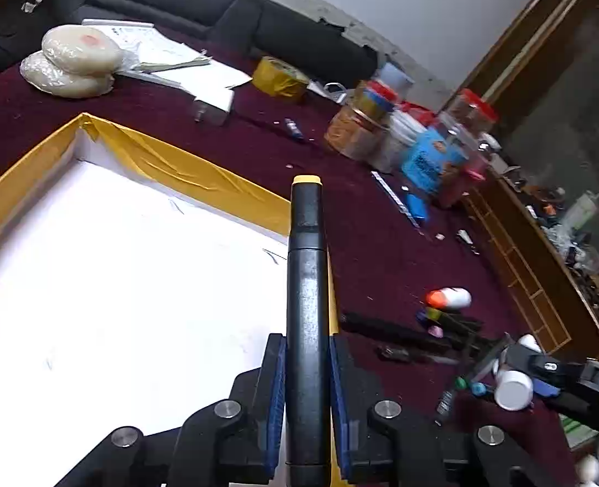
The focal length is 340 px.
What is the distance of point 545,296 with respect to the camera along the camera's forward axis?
0.91 metres

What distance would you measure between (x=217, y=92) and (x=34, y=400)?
1.315 ft

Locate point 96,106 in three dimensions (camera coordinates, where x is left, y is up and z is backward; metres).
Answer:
(0.217, 0.148, -0.296)

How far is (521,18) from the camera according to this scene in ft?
4.05

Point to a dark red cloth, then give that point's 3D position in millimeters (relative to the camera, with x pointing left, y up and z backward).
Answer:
[377,247], at (-95, -4, -407)

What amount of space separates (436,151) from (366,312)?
14.94 inches

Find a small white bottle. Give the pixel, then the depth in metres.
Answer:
(448, 298), 0.379 metres

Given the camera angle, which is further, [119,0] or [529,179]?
[529,179]

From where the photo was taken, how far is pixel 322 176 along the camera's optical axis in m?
0.46

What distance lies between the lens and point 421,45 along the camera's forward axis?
1.59 m

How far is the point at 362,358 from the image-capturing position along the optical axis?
0.868 feet

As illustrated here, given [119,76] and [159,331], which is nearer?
[159,331]

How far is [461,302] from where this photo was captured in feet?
1.28

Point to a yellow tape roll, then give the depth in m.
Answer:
(279,78), 0.568 m

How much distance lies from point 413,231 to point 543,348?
32.29 inches

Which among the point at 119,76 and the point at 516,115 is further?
the point at 516,115

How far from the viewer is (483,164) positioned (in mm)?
603

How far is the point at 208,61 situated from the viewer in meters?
0.53

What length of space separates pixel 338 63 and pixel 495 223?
3.358 ft

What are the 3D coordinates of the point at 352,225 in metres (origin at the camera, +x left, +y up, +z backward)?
(-0.064, 0.023, -0.410)
